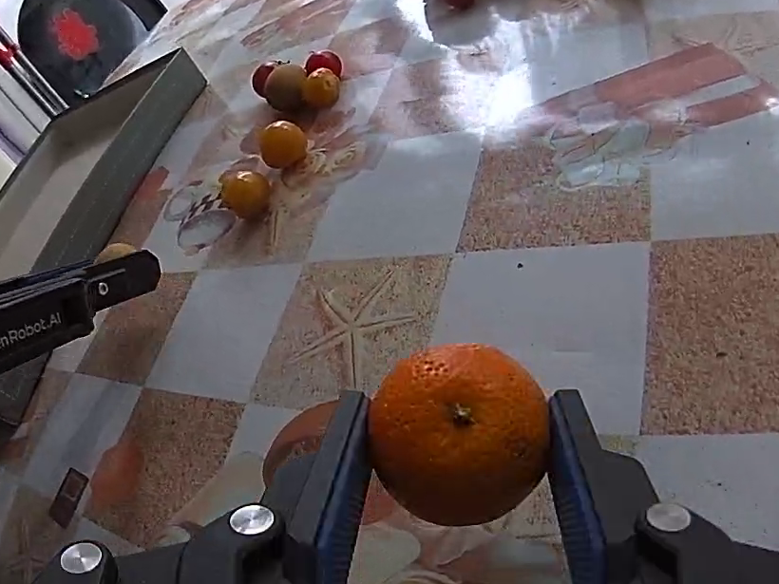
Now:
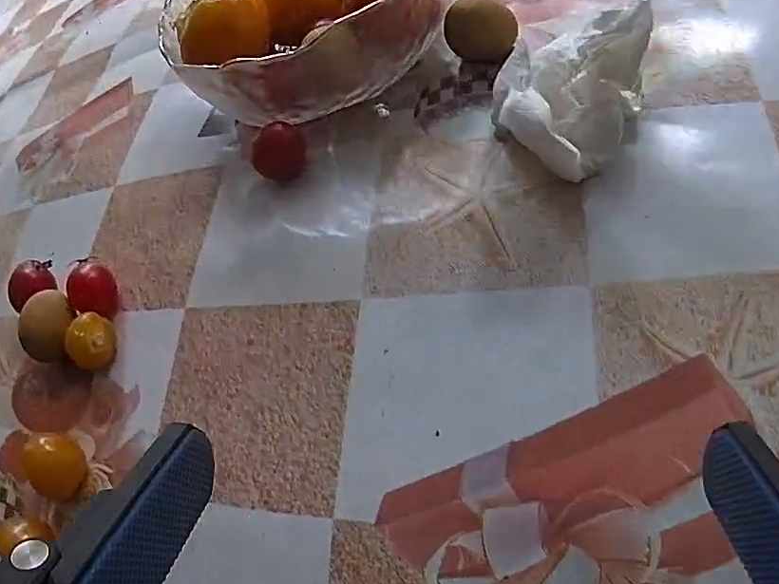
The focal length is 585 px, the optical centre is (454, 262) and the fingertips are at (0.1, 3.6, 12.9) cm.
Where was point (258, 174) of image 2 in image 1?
[445, 6]
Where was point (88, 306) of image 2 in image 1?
[324, 66]
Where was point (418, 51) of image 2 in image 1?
out of view
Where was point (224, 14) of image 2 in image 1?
out of view
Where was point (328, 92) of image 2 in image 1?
out of view
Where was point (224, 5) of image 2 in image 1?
out of view
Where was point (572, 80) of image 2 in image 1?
out of view
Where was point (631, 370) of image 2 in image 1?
[668, 50]
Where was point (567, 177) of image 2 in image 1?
out of view
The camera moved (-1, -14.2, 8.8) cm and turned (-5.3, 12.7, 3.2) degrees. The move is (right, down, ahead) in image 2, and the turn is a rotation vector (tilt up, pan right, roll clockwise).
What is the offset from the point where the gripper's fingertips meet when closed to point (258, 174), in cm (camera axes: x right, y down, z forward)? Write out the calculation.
Match in image 1: (445, 6)
Lens distortion: too large to triangulate
Depth ≈ 20.8 cm
Right of the camera ≈ -7.3 cm
Down from the camera ≈ -3.3 cm
From the fingertips = (right, down, depth) - fingertips = (-7.3, -3.3, 20.8) - (0.1, 3.6, 12.9) = (-7.4, -6.9, 7.9) cm
If I closed now, would that point be between the fingertips? no
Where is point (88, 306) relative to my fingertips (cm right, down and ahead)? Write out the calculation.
Match in image 1: (324, 66)
Lens distortion: too large to triangulate
Depth ≈ 18.2 cm
Right of the camera ≈ -13.3 cm
Down from the camera ≈ 1.6 cm
From the fingertips = (right, down, depth) - fingertips = (-13.3, 1.6, 18.2) - (0.1, 3.6, 12.9) = (-13.4, -2.0, 5.3) cm
If I closed now, would that point be between the fingertips? no
